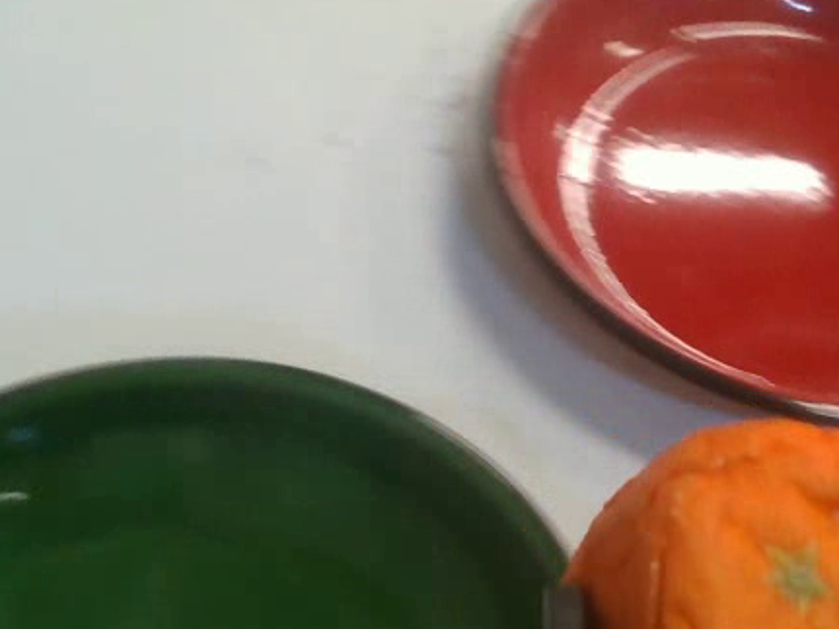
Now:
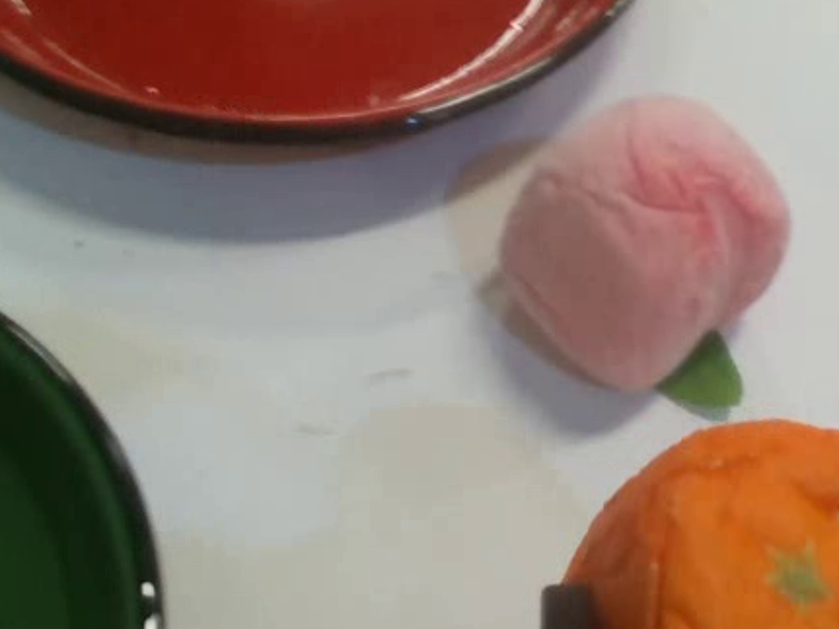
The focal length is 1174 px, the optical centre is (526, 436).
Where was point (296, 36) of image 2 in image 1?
[797, 319]
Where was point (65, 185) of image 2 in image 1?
[582, 404]
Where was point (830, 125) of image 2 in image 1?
out of view
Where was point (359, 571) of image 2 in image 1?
out of view
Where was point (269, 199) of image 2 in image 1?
hidden
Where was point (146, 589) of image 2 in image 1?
out of view
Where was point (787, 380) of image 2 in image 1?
out of view
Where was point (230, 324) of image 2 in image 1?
hidden
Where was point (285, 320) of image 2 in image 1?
hidden
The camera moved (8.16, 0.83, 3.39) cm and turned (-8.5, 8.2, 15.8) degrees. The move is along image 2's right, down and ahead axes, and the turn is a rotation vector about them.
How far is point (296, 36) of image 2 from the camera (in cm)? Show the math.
Match in image 1: (797, 319)
Lens distortion: small
With the camera's turn undone = (797, 319) rotated by (8.5, -8.2, -15.8) degrees = (566, 97)
Parallax in x = 566 - 296 = 270 px
Pixels from centre = 566 - 526 = 40 px
Depth = (focal length · move right - pixels from centre · move ahead) / parallax = (1174 · 8.16 - 40 · 3.39) / 270 = (9579.84 - 135.6) / 270 = 9444.24 / 270 = 35.0 cm
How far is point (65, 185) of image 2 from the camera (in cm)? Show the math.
Match in image 1: (582, 404)
Lens distortion: small
With the camera's turn undone = (582, 404) rotated by (8.5, -8.2, -15.8) degrees = (380, 238)
Parallax in x = 380 - 65 = 315 px
Pixels from centre = 380 - 526 = -146 px
Depth = (focal length · move right - pixels from centre · move ahead) / parallax = (1174 · 8.16 - (-146) · 3.39) / 315 = (9579.84 - (-494.94)) / 315 = 10074.78 / 315 = 32.0 cm
